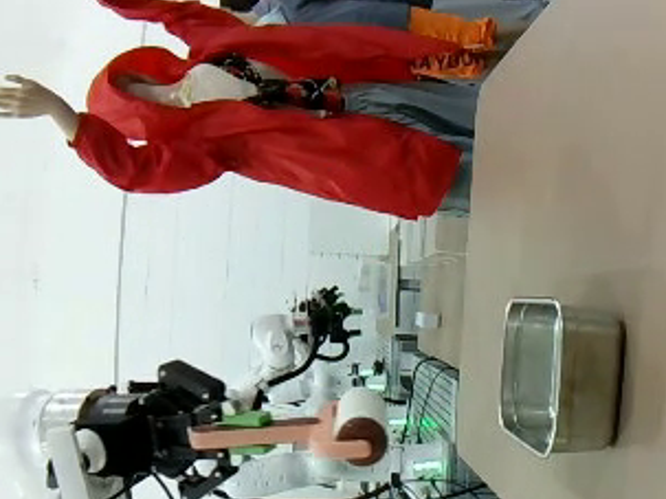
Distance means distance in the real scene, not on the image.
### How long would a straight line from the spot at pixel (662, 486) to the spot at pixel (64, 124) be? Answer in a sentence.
A straight line from the spot at pixel (662, 486) to the spot at pixel (64, 124) would be 1.429 meters long.

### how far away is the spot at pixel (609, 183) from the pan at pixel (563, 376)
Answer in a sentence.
The Euclidean distance from the pan at pixel (563, 376) to the spot at pixel (609, 183) measures 0.185 meters.

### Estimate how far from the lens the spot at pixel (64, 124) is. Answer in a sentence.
The estimated depth of the spot at pixel (64, 124) from the camera is 1.604 meters.

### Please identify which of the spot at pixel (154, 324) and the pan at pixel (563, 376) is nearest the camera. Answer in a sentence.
Comparing how far the spot at pixel (154, 324) and the pan at pixel (563, 376) are from the camera, the nearer is the pan at pixel (563, 376).

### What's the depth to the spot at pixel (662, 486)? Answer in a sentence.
The distance between the camera and the spot at pixel (662, 486) comes out to 0.494 meters.

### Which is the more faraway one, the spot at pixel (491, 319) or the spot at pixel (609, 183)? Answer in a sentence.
Of the spot at pixel (491, 319) and the spot at pixel (609, 183), the one with the larger depth is the spot at pixel (491, 319).

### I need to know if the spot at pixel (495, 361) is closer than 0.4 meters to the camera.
no

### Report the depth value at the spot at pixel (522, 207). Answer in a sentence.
Measured from the camera, the spot at pixel (522, 207) is 0.940 meters away.

